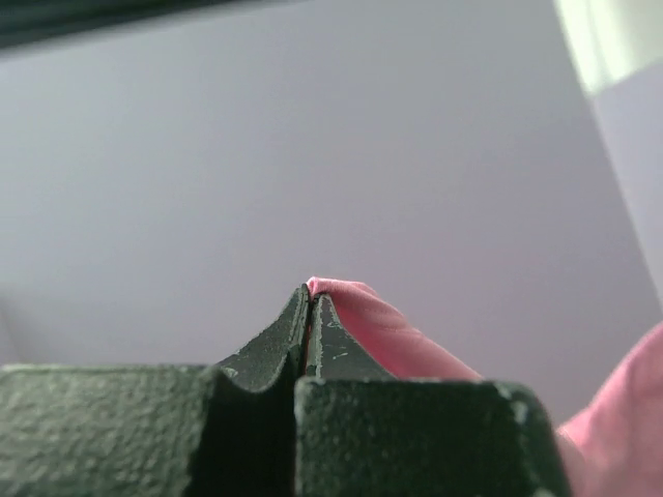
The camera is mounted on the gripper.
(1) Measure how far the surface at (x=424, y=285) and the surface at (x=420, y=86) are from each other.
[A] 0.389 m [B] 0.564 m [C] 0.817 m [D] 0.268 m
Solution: A
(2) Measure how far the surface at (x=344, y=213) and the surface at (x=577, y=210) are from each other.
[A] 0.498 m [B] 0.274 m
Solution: A
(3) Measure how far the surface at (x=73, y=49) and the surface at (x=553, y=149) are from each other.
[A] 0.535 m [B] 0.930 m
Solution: B
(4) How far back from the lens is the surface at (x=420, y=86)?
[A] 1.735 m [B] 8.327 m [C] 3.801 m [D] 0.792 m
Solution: D
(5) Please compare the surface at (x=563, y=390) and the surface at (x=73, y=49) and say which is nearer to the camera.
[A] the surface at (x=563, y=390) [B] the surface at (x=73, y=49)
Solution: B
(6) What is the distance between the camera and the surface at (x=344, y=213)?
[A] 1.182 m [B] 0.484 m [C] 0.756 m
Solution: C
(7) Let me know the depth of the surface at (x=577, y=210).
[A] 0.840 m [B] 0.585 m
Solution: A
